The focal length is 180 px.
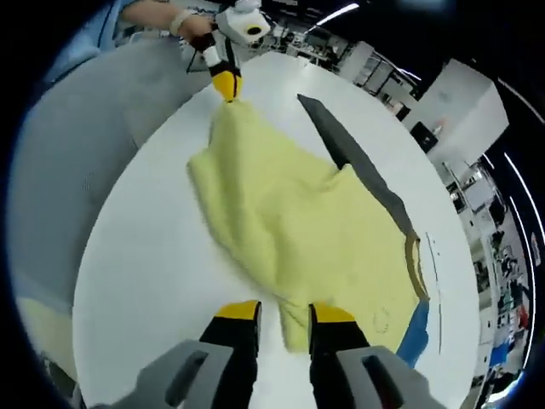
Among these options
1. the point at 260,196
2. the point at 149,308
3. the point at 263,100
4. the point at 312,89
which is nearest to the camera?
the point at 149,308

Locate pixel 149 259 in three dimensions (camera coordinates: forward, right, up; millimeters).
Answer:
(124, -117, -35)

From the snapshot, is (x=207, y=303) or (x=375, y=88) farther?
(x=375, y=88)

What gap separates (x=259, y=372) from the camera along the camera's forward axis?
0.111m

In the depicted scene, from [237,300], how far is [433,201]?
2.178 feet

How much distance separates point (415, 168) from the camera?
537mm

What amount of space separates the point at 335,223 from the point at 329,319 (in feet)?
0.457

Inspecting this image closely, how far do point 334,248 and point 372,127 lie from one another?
0.585 meters

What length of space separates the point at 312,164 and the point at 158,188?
0.709 feet

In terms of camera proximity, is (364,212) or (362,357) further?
(364,212)

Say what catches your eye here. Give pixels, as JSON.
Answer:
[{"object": "grey apron-like cloth", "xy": [94, 136]}]

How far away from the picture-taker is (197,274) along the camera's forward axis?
13.7cm

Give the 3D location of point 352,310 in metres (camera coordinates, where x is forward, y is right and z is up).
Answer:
(0.163, 0.074, -0.097)

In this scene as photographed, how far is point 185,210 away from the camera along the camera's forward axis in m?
0.160

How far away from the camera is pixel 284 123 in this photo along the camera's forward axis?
1.007ft

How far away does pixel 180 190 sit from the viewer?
16.7 cm

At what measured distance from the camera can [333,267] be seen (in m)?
0.176

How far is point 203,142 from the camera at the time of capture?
0.212m
